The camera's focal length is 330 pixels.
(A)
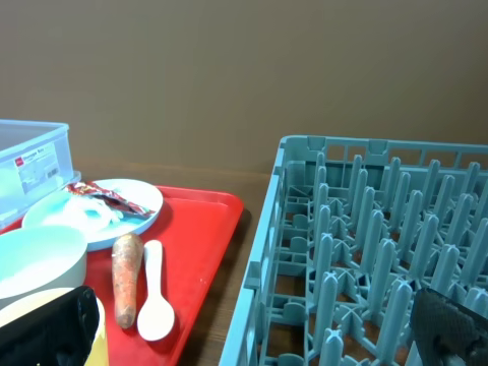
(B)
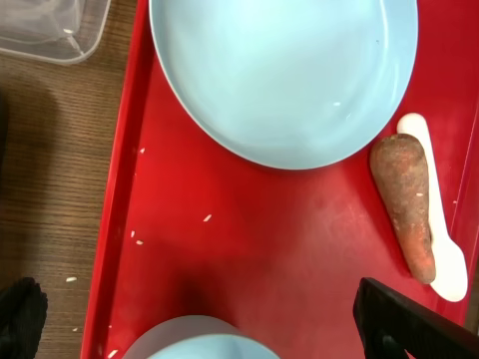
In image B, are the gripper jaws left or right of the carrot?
Left
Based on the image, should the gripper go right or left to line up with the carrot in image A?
Left
